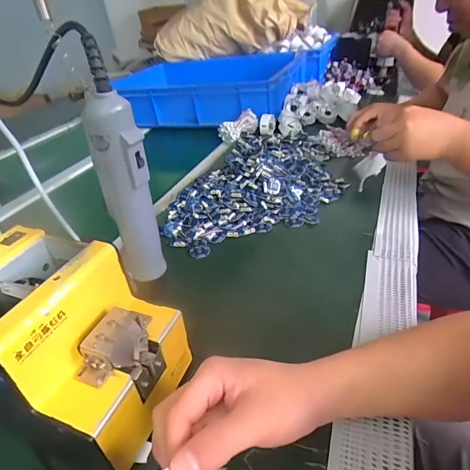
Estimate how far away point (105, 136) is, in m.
0.259
